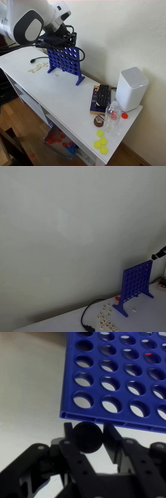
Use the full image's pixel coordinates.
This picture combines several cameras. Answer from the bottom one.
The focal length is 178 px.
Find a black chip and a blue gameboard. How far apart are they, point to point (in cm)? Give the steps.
Black chip: pixel (87, 440), depth ~ 16.9 cm
Blue gameboard: pixel (146, 379), depth ~ 23.1 cm
Difference in the image plane ~ 11.0 cm
Depth difference = 23.1 - 16.9 = 6.2 cm
Straight-line distance = sqrt(difference in the image plane**2 + depth difference**2) = sqrt(11.0**2 + 6.2**2) = 12.6 cm
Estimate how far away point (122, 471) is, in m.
0.118
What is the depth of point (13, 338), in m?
0.391
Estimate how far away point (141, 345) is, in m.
0.265
